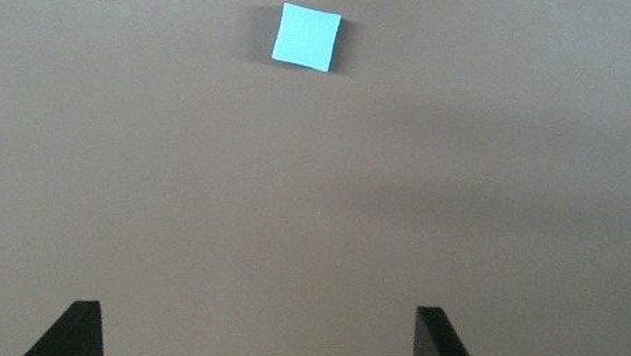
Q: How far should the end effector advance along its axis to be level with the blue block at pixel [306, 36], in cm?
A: About 39.2 centimeters, forward only.
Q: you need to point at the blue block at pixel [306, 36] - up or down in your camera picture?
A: I'd say up.
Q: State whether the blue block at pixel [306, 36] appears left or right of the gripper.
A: It's right for the blue block at pixel [306, 36].
